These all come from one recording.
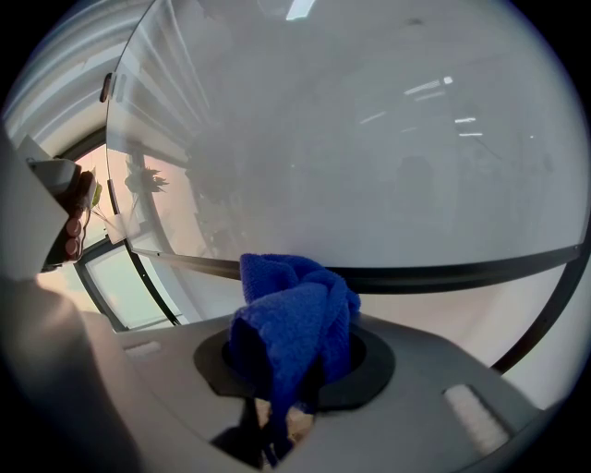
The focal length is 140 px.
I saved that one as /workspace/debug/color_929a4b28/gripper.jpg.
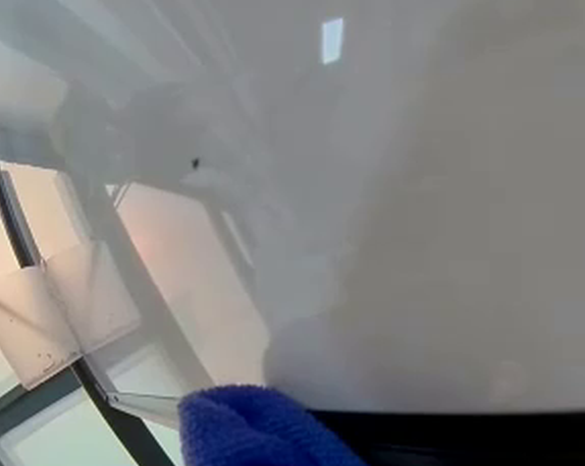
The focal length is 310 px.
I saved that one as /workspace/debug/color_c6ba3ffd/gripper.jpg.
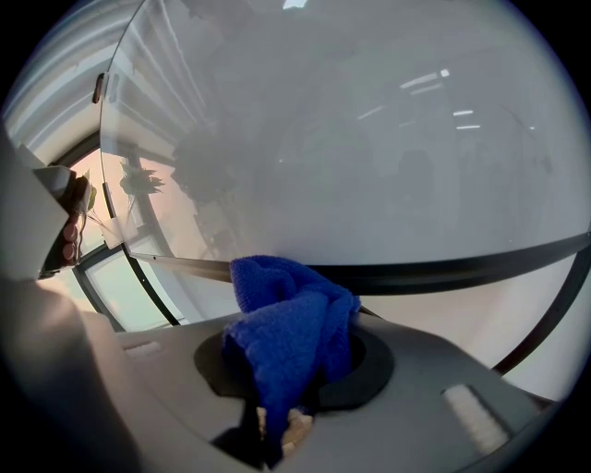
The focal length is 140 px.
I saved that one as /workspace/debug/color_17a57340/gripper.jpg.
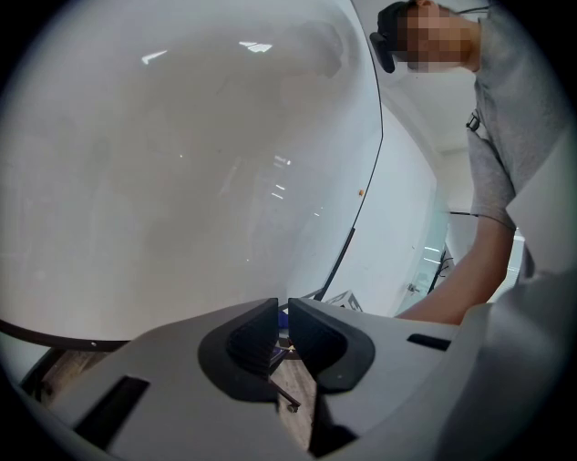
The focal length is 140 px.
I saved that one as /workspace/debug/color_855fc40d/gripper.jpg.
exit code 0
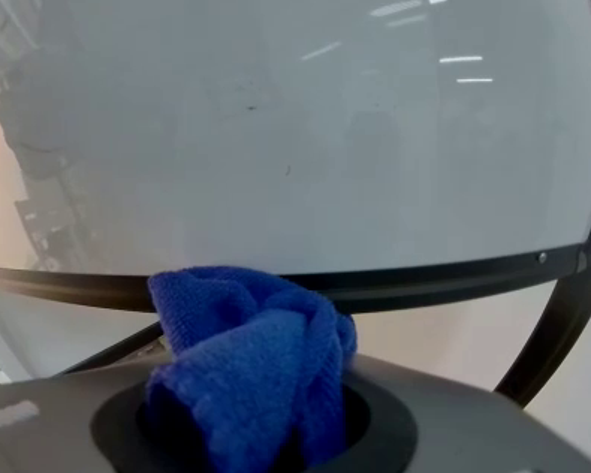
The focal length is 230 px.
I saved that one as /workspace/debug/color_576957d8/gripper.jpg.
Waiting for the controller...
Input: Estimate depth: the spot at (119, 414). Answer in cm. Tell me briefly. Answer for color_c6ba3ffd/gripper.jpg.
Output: Close to 31.4 cm.
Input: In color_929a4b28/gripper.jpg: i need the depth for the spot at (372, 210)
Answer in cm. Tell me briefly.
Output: 7.5 cm from the camera.
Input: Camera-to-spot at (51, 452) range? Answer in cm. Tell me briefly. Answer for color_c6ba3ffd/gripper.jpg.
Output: Somewhere near 71.1 cm.
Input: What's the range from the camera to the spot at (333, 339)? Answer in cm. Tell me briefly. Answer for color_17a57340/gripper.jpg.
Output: It's about 6.5 cm away.
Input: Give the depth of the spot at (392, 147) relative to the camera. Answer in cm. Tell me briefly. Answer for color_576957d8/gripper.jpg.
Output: Its depth is about 8.0 cm.
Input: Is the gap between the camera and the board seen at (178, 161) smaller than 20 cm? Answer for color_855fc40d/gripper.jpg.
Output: Yes
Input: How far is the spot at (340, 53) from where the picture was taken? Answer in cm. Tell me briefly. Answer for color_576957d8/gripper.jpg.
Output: Roughly 6.6 cm.
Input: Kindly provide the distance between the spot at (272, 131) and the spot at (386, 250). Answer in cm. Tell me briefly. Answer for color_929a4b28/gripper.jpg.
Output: I'd say 10.6 cm.
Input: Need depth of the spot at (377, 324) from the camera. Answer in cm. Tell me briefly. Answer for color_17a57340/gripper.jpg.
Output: It's 6.8 cm away.
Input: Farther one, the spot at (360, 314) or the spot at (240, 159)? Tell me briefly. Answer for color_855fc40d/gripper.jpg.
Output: The spot at (240, 159) is the more distant one.
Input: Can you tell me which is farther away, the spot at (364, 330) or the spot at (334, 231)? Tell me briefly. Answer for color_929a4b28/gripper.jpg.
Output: It's the spot at (334, 231).
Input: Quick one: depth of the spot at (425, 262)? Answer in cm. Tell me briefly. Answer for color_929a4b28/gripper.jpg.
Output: That's 7.0 cm.
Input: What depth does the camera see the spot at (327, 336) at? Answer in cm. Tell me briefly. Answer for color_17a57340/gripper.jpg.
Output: I'd say 6.6 cm.
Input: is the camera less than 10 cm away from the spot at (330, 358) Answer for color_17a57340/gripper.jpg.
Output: Yes
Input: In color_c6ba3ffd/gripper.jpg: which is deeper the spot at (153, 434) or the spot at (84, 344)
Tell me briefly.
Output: That's the spot at (153, 434).
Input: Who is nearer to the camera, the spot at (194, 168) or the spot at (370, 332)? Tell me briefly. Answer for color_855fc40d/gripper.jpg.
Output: It's the spot at (370, 332).
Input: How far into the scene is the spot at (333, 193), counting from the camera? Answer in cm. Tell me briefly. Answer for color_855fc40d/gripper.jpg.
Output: The camera is 32.5 cm from the spot at (333, 193).
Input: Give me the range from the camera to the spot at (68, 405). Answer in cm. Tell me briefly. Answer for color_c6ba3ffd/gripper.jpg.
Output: Close to 75.9 cm.
